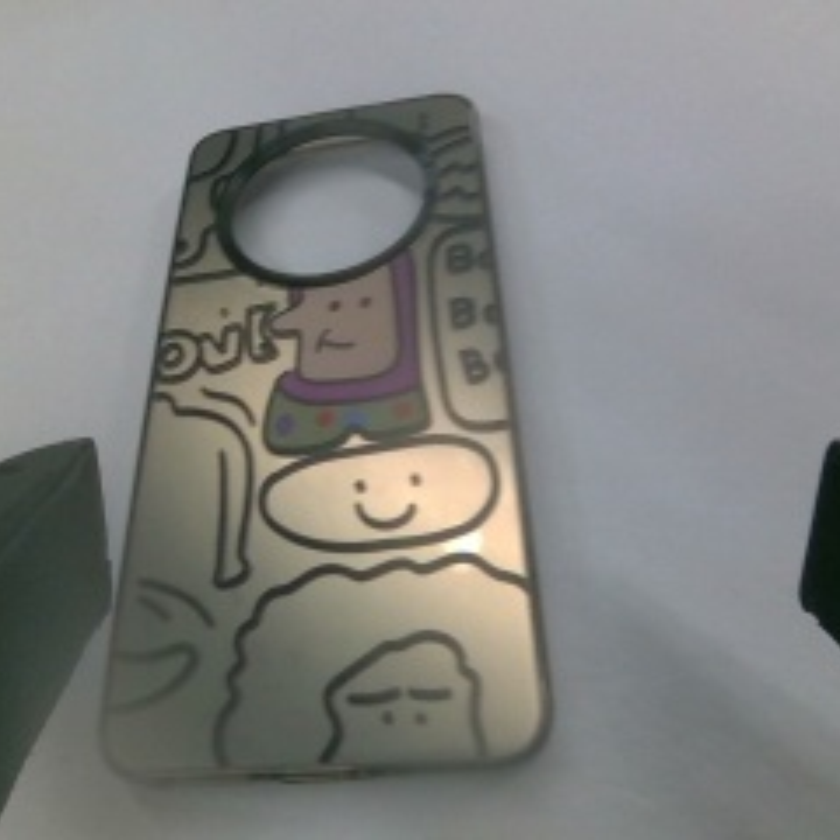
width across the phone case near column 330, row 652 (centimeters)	7.8
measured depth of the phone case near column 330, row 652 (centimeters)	13.5
